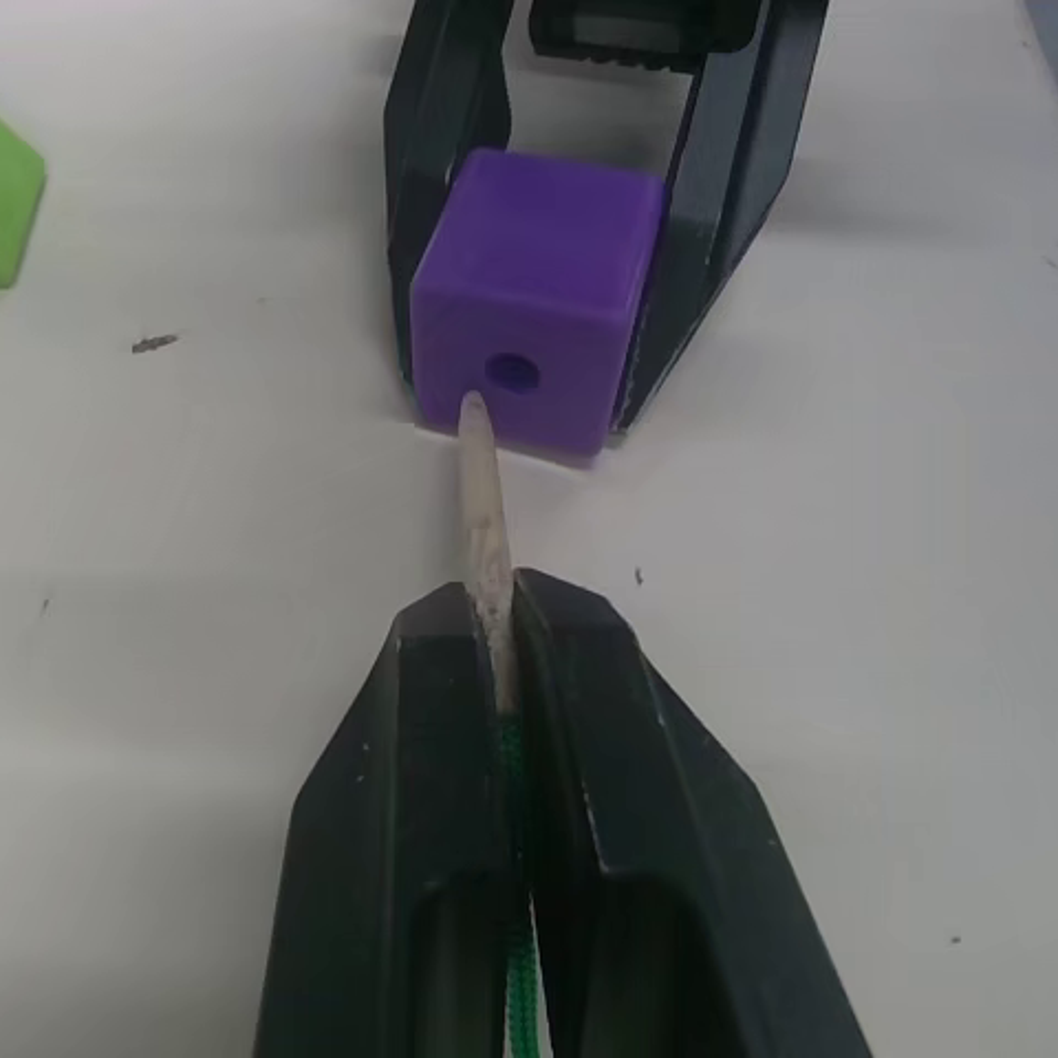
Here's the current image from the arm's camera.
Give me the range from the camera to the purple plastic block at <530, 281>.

The camera is separated from the purple plastic block at <530, 281> by 105 millimetres.

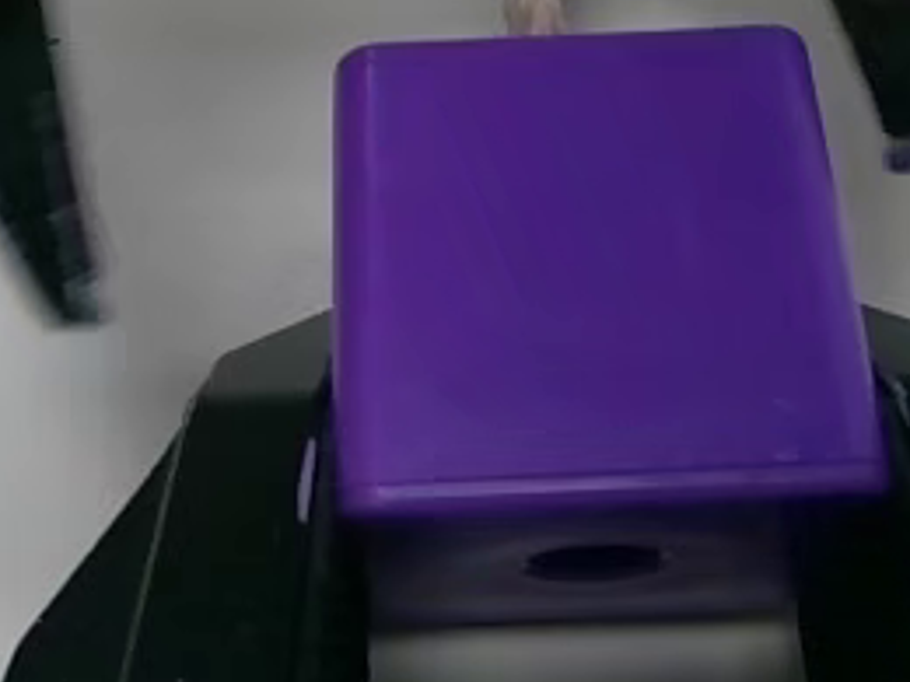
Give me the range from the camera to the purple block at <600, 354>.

The camera is separated from the purple block at <600, 354> by 71 millimetres.

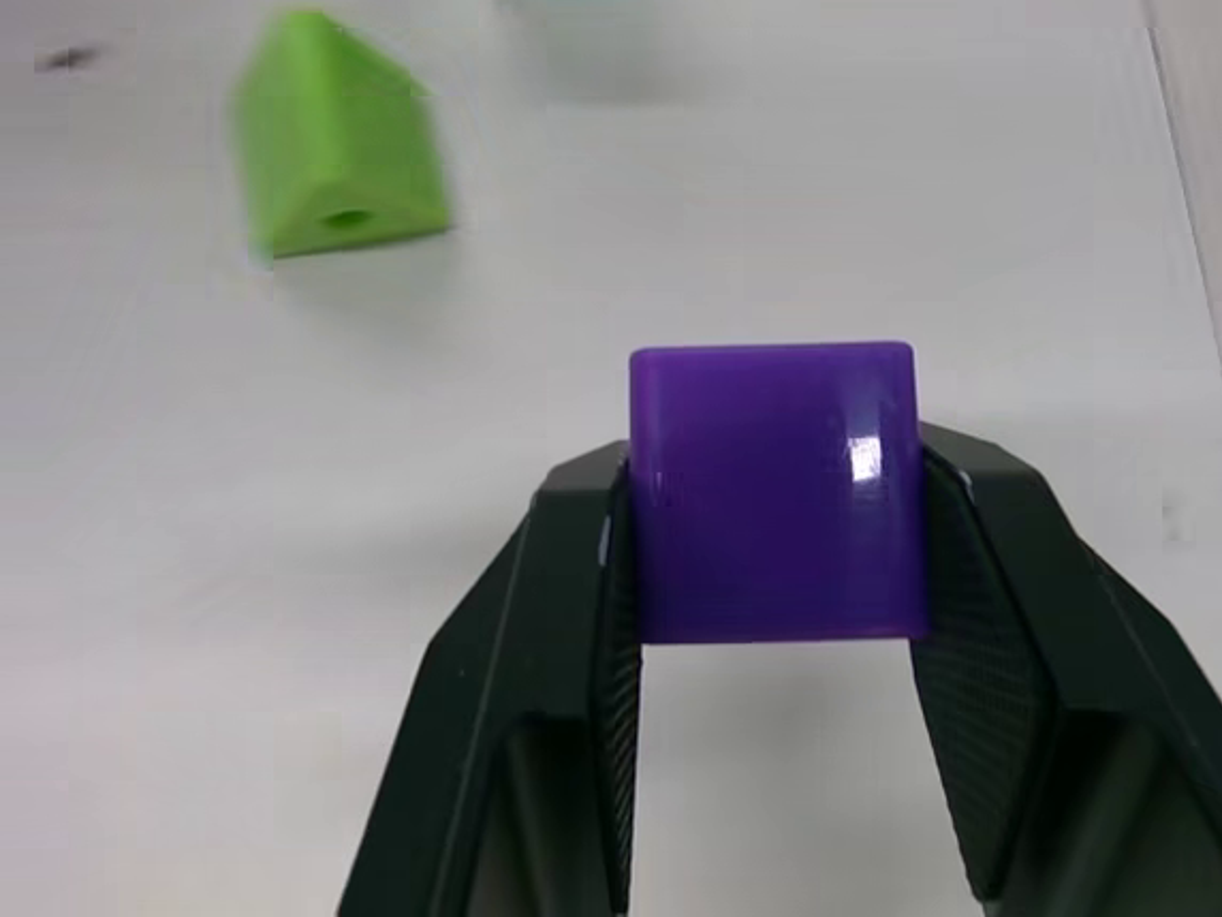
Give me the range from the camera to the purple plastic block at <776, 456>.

The camera is separated from the purple plastic block at <776, 456> by 83 millimetres.

